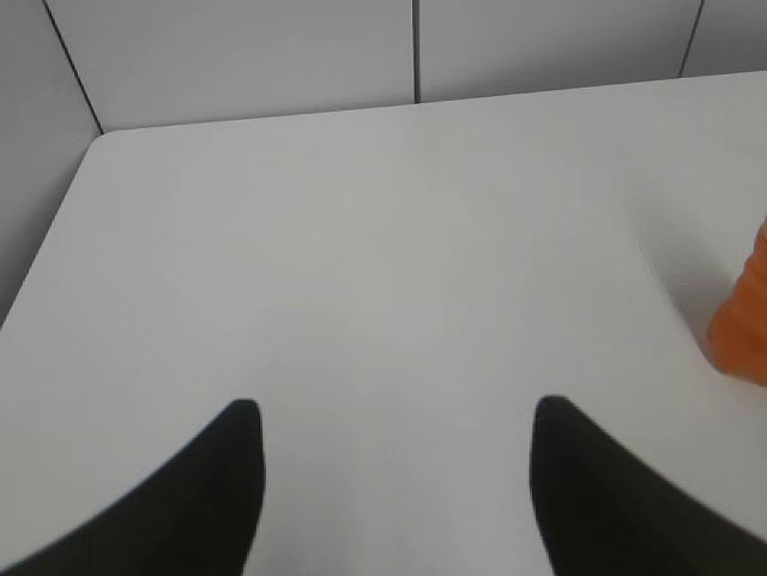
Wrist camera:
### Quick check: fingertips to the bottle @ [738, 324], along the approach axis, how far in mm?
around 262 mm

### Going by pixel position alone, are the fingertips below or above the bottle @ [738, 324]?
below

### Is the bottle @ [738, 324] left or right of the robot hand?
right

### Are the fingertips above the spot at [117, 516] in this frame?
yes

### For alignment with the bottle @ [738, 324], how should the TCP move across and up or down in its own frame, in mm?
right: 234 mm; down: 103 mm

